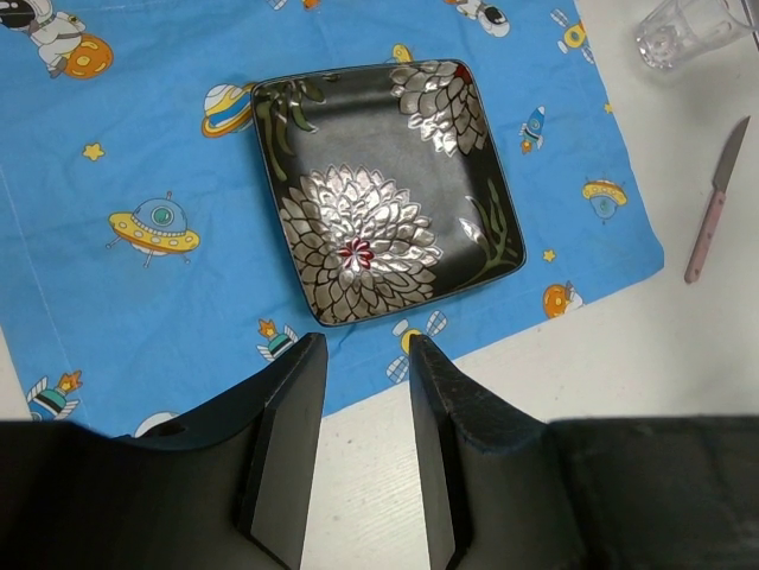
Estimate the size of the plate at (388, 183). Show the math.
True size ≈ 19.4 cm
Opposite edges: (354, 68), (422, 301)
Size in pixels = √((422 - 354)² + (301 - 68)²) = 243 px
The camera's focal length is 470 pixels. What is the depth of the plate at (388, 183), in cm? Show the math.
Distance from the camera = focal length · true size / size in pixels = 470 · 19.4 / 243 = 37.5 cm
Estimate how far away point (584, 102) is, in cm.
46.8
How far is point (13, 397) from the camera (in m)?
0.289
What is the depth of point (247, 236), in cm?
34.3
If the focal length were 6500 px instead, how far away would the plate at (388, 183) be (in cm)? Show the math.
Distance from the camera = focal length · true size / size in pixels = 6500 · 19.4 / 243 = 518.9 cm
